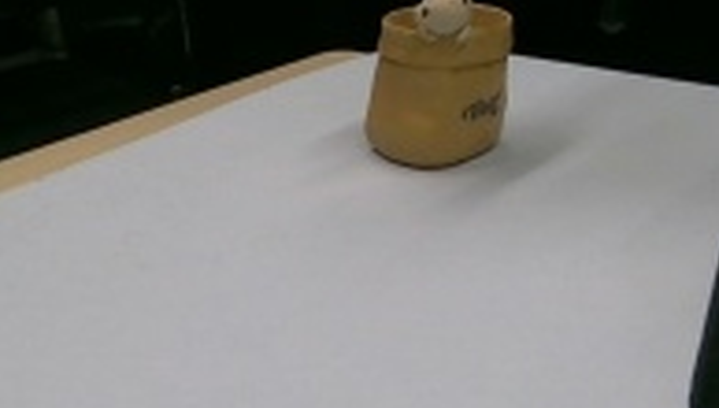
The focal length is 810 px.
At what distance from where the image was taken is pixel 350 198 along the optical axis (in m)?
0.450

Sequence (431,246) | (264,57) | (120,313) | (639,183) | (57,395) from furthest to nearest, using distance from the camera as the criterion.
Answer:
(264,57)
(639,183)
(431,246)
(120,313)
(57,395)

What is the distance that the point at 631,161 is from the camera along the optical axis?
495 mm

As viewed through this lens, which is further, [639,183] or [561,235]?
[639,183]

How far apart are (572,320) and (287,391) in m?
0.124

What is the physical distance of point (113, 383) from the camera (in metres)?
0.299

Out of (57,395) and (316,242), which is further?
(316,242)

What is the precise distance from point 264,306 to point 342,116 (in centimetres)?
24.6

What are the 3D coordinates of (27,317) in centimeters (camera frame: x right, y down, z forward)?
(-14.8, 5.0, 34.0)

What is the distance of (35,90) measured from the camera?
1.377m

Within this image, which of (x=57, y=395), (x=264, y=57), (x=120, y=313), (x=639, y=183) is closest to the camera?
(x=57, y=395)

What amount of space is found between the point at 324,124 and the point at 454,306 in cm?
24.1

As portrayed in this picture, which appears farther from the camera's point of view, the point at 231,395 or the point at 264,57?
the point at 264,57

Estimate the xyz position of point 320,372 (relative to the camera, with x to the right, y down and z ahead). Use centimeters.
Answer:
(-1.6, 6.5, 30.8)

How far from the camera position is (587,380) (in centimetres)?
30.7

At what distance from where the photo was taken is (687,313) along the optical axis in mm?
347

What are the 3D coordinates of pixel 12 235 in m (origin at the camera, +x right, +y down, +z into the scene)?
(-0.186, 0.016, 0.412)

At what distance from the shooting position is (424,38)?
45.3 centimetres

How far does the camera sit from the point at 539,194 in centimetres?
45.4

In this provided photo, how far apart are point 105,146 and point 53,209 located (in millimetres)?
158

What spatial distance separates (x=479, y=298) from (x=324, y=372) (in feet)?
0.278

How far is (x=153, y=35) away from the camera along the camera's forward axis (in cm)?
154.5

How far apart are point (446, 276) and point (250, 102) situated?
0.922 feet
